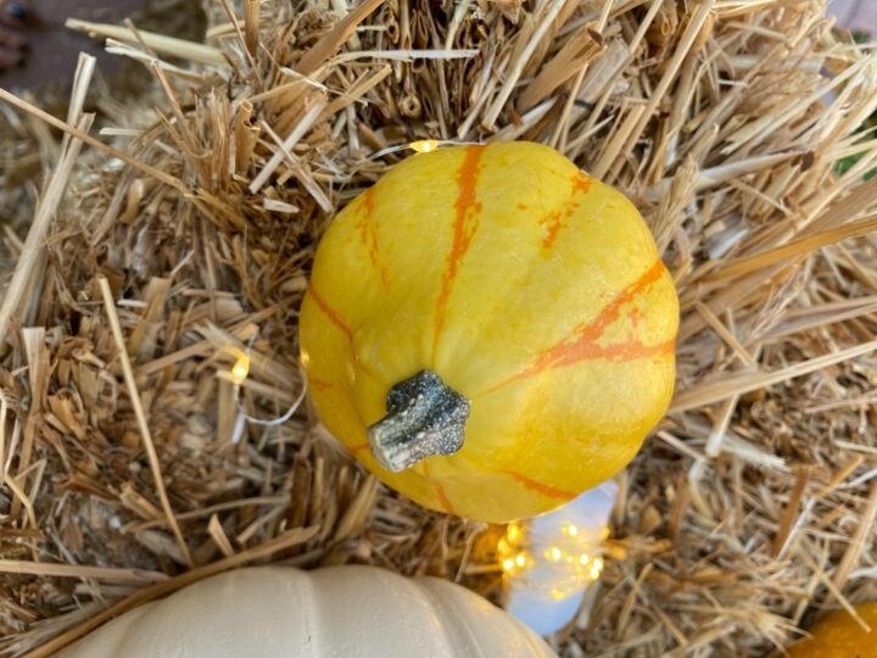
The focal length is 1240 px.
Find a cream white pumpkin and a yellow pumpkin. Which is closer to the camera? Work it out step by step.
Cream white pumpkin: at (316, 620), depth ≈ 32.3 cm
Yellow pumpkin: at (490, 329), depth ≈ 29.1 cm
Comparison: 29.1 < 32.3
Closer: yellow pumpkin
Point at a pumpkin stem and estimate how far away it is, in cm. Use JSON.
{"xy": [419, 422], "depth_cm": 27.9}
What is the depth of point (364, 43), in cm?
33.4
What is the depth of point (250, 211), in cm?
34.5
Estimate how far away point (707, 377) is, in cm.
38.7
